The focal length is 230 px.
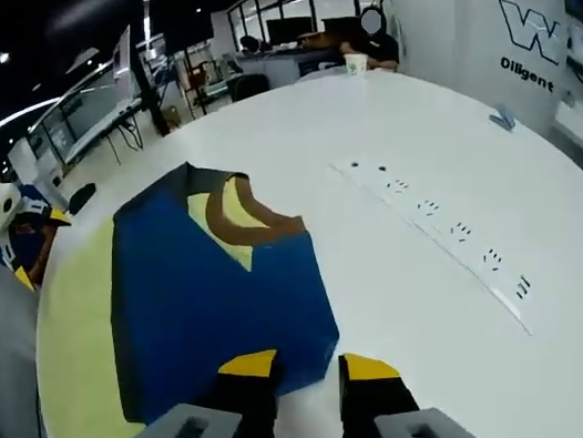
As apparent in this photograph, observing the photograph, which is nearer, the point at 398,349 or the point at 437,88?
the point at 398,349

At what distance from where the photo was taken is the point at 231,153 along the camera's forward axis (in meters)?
0.362

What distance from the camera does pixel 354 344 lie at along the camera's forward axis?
13.8 centimetres

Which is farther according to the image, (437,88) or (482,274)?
(437,88)

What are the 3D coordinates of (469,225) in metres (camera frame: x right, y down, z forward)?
(0.178, 0.001, 0.187)

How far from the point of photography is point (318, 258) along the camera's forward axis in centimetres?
19.3

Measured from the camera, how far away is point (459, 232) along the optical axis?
0.605 ft

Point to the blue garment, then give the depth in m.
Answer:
(212, 292), 0.178 m

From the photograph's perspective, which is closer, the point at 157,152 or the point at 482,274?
the point at 482,274

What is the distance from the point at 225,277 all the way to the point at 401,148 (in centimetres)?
28.3

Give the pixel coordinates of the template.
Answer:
(79, 347)

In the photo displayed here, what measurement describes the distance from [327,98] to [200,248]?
456 millimetres

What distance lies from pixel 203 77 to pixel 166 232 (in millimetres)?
4815

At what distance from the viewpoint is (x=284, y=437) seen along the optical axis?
99 mm

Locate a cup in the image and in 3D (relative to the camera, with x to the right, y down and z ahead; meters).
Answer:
(356,64), at (0.191, -0.488, 0.598)

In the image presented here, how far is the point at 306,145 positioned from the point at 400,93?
1.216 feet

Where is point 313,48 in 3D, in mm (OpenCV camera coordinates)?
(166, -1532, 1677)

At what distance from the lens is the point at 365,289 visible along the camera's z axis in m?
0.165

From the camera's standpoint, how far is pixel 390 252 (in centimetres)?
18.5

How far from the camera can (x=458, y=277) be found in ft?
0.505
